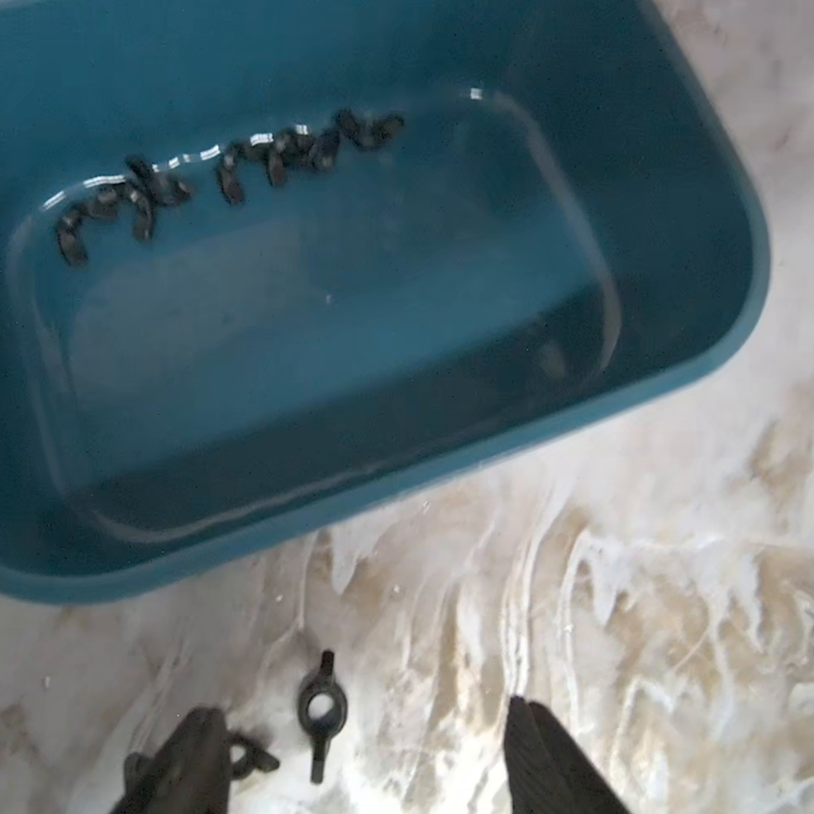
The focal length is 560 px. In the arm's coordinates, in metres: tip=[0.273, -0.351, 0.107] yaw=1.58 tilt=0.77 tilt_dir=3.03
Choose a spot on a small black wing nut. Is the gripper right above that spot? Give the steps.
Small black wing nut: pixel (314, 713)
Spot straight below the gripper: (337, 671)
Error right in the picture: about -0.007 m
Error up in the picture: about -0.012 m
Picture right, in the arm's axes = (cos(yaw), sin(yaw)) = (cos(1.58), sin(1.58)) = (-0.009, 1.000)
Picture up, in the arm's axes = (-sin(yaw), cos(yaw)) = (-1.000, -0.009)
Move = error right * picture right + error up * picture up = -0.007 * (-0.009, 1.000) + (-0.012) * (-1.000, -0.009) = (0.012, -0.007) m
Target = tip + move = (0.273, -0.351) + (0.012, -0.007) = (0.285, -0.358) m
Length of the move = sqrt(0.012^2 + (-0.007)^2) = 0.014 m
Lined up (within 0.02 m)? 0.014 < 0.02, so yes
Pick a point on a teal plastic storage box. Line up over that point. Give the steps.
Teal plastic storage box: pixel (657, 159)
Spot straight below the gripper: (337, 671)
Error right in the picture: about 0.100 m
Error up in the picture: about 0.149 m
Picture right, in the arm's axes = (cos(yaw), sin(yaw)) = (cos(1.58), sin(1.58)) = (-0.009, 1.000)
Picture up, in the arm's axes = (-sin(yaw), cos(yaw)) = (-1.000, -0.009)
Move = error right * picture right + error up * picture up = 0.100 * (-0.009, 1.000) + 0.149 * (-1.000, -0.009) = (-0.150, 0.099) m
Target = tip + move = (0.273, -0.351) + (-0.150, 0.099) = (0.123, -0.252) m
Length of the move = sqrt((-0.150)^2 + 0.099^2) = 0.180 m
Already lined up (within 0.02 m)? 0.180 >= 0.02, so no
